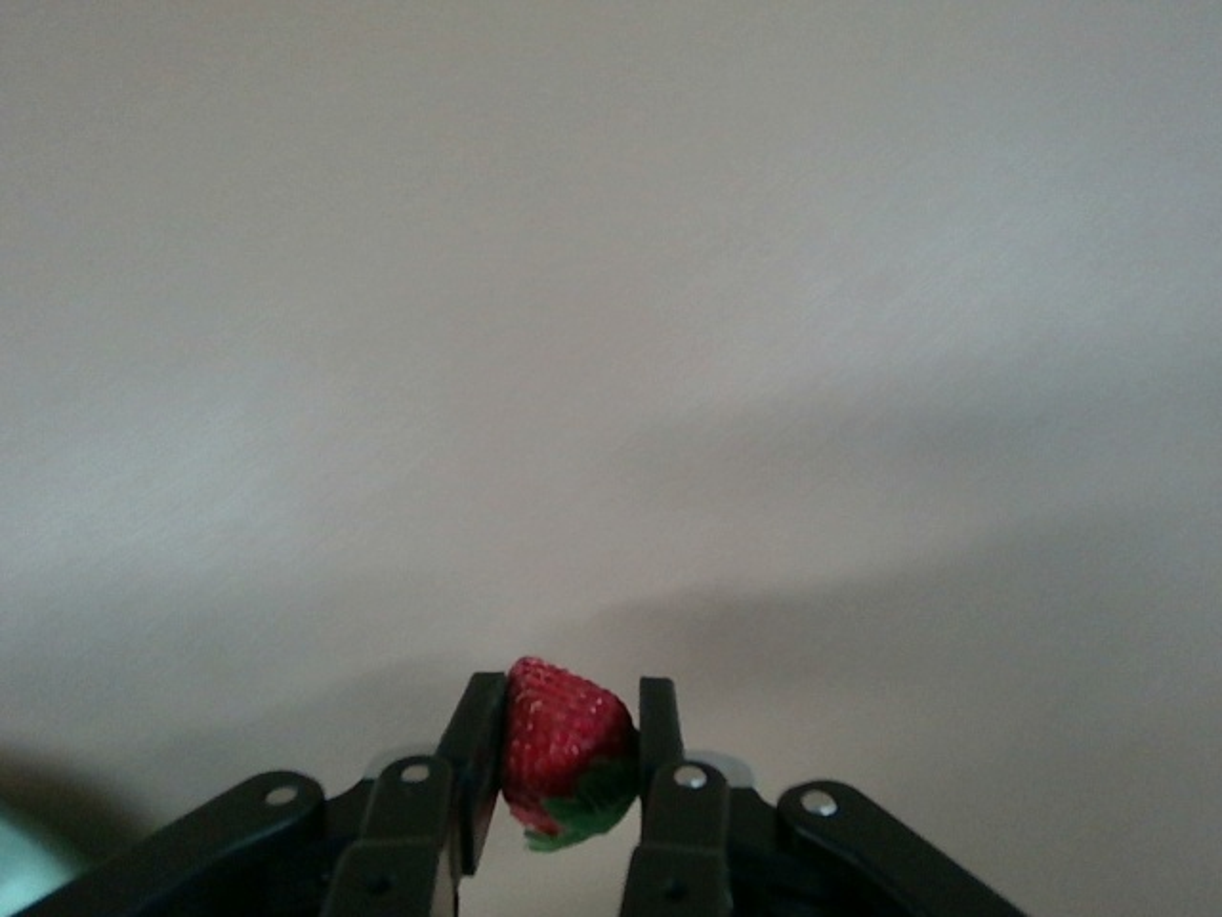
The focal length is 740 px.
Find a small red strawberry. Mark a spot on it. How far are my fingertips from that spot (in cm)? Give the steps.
Where the fingertips would meet: at (570, 746), depth ≈ 16.4 cm
Small red strawberry: at (562, 740), depth ≈ 13.6 cm
Ahead = object depth − fingertip depth = 13.6 − 16.4 = -2.8 cm
Right of the fingertips ≈ 0.0 cm
Down from the fingertips ≈ -1.2 cm
Distance = √(ahead² + right² + down²) = √((-2.8)² + 0.0² + (-1.2)²) = 3.0 cm
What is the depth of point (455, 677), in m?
0.233
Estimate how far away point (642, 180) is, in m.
0.234
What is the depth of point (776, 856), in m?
0.106
